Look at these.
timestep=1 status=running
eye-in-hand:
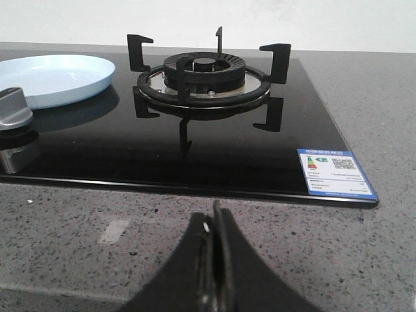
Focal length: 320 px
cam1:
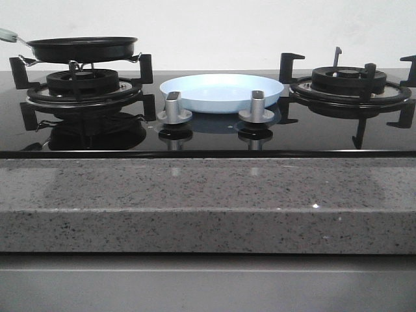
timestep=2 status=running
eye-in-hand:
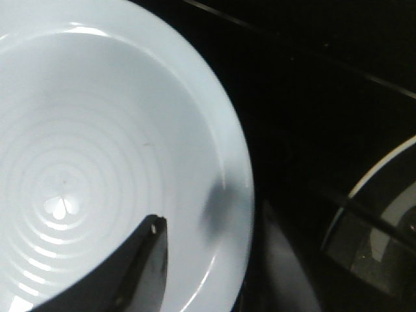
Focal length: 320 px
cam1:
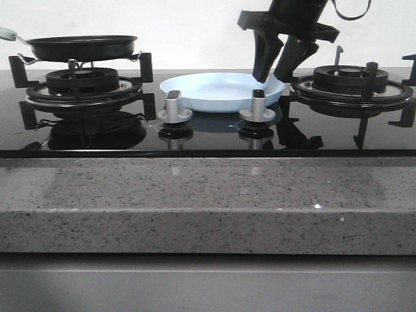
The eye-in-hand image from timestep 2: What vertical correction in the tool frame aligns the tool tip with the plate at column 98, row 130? Up 1.1 in
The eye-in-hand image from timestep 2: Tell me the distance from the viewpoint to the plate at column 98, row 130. 5.7 in
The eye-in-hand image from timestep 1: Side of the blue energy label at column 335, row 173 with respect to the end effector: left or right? Right
